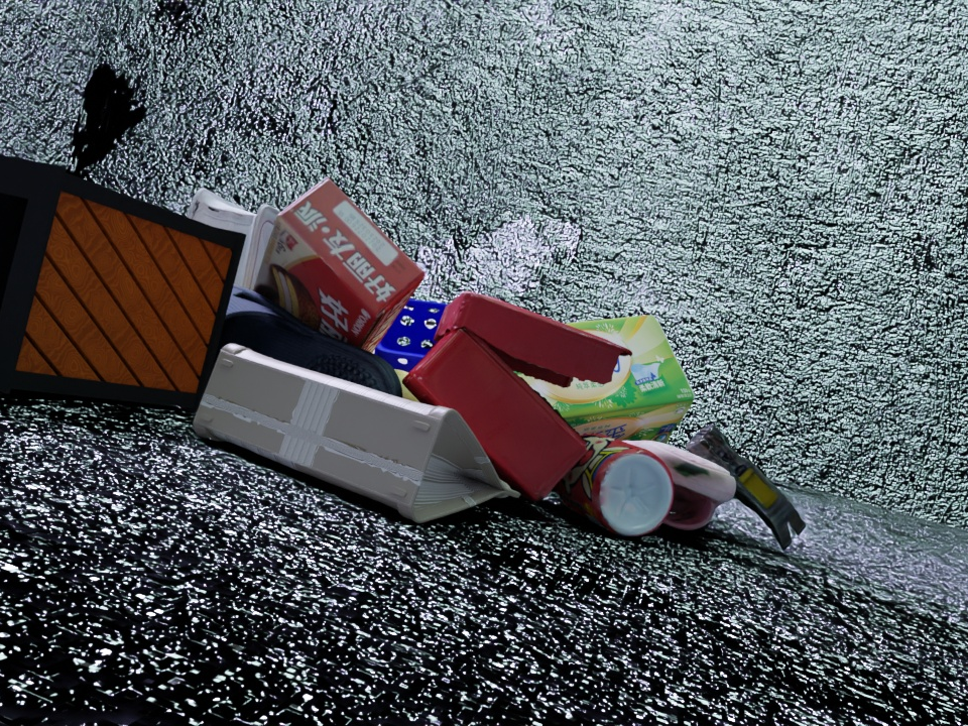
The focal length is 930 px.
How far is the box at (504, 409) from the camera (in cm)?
67.1
